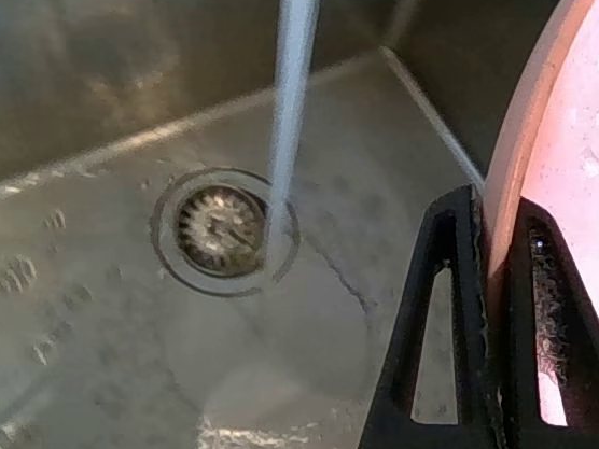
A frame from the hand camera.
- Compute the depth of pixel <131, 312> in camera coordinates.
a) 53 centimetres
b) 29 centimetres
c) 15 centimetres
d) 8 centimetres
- a
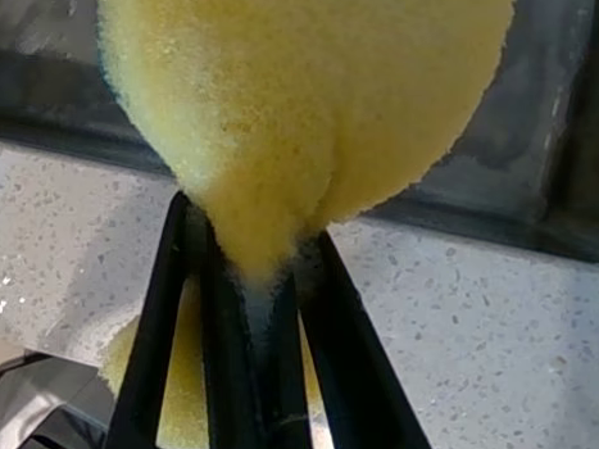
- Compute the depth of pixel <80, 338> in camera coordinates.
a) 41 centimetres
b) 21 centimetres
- a
